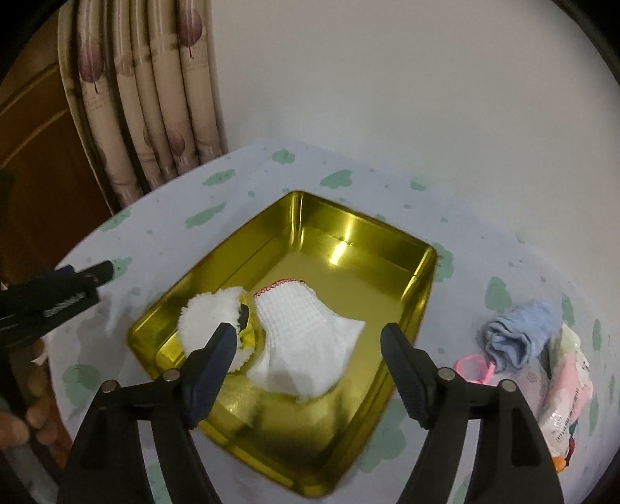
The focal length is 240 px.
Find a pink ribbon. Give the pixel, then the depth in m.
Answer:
(472,368), 0.177 m

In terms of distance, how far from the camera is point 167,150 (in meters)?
0.580

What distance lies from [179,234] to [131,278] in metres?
0.090

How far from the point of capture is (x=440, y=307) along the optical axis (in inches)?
8.91

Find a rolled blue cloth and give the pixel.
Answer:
(516, 333)

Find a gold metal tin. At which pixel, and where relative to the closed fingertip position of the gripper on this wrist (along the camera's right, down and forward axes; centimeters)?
(420, 271), offset (11.9, -2.7, 10.9)

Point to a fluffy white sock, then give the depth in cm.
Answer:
(209,314), 16.2 cm

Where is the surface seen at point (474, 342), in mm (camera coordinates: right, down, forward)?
(173, 83, 197)

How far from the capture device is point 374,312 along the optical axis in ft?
0.732

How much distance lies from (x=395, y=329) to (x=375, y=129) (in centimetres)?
39.5

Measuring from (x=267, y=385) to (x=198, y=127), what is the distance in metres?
0.732

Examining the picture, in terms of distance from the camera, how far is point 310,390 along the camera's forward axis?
0.148 meters

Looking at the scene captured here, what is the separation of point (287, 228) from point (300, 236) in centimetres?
1.9

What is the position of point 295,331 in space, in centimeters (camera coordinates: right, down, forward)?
(-0.9, 4.9, 16.6)

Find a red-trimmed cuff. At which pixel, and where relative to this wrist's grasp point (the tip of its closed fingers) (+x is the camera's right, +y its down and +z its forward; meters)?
[281, 302], offset (-0.021, -0.007, 0.045)

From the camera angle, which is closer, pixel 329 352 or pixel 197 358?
pixel 197 358

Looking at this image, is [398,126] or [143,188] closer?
[398,126]

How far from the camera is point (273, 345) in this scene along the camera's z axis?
163 mm

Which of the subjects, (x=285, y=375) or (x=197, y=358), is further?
(x=285, y=375)

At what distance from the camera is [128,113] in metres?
0.404

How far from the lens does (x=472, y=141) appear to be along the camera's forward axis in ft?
0.891

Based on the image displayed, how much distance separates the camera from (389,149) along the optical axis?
15.00 inches
